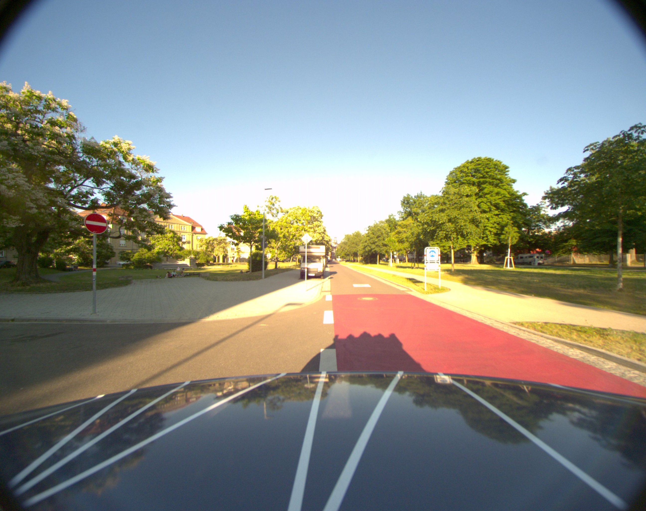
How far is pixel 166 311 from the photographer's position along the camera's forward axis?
7.55 metres

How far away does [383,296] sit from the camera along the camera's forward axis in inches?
417

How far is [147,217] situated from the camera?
50.9 ft

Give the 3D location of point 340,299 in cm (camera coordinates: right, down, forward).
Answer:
(69, 182, 993)

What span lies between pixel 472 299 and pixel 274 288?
31.7 ft

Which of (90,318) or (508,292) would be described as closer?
(90,318)

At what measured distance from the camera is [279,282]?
15841mm

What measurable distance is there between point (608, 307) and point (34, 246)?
2555cm

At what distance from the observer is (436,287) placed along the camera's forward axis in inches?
512

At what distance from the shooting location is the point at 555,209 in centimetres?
1020

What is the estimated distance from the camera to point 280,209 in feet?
98.4

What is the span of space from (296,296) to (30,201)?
1129 cm

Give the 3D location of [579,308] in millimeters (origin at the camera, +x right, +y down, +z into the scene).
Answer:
(8065, 1591, 7164)

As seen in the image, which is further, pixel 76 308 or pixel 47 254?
pixel 47 254

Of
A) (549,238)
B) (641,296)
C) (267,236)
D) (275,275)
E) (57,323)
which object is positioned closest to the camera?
(57,323)

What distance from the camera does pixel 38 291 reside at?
10.4m

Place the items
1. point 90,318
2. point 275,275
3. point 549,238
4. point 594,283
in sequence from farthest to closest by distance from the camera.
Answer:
point 549,238
point 275,275
point 594,283
point 90,318

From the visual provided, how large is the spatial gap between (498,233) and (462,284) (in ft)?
124

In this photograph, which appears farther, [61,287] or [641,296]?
[61,287]

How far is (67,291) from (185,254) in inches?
2892

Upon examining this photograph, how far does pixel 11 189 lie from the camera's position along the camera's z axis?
26.9 feet

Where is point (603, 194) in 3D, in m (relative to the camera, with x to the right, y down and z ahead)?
(8.96, -2.04, 7.27)

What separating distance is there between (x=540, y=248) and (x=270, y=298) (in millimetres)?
76338
